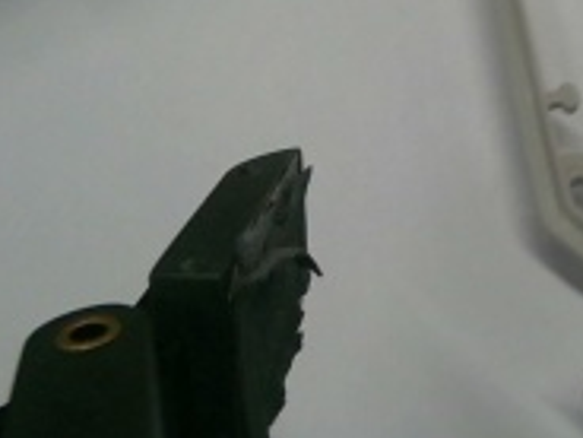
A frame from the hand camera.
Please report the distance between the lens and pixel 42,52. Use centimetres.
=> 32.2
depth from camera for pixel 369,166
Use centimetres.
=> 23.3
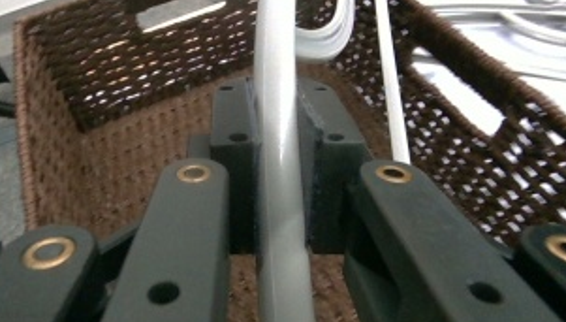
Please report the distance between the lens and pixel 46,161. Use centimetres.
=> 23.7
depth from camera for pixel 2,57
Use centimetres.
=> 138.3
